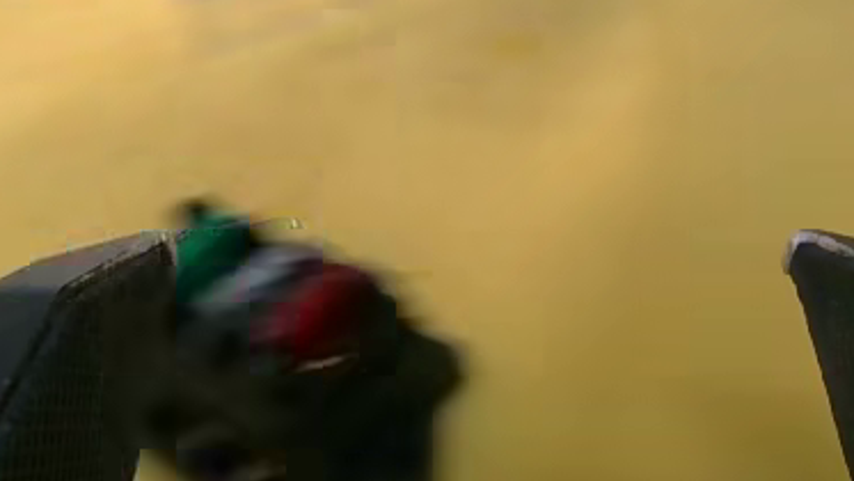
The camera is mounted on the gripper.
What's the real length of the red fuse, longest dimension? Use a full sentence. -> The real-world length of the red fuse comes to approximately 1.8 cm.
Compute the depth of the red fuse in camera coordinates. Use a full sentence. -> From the lens, the red fuse is about 15.1 cm away.
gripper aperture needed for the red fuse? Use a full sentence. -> The breadth of the red fuse is about 1.3 cm.
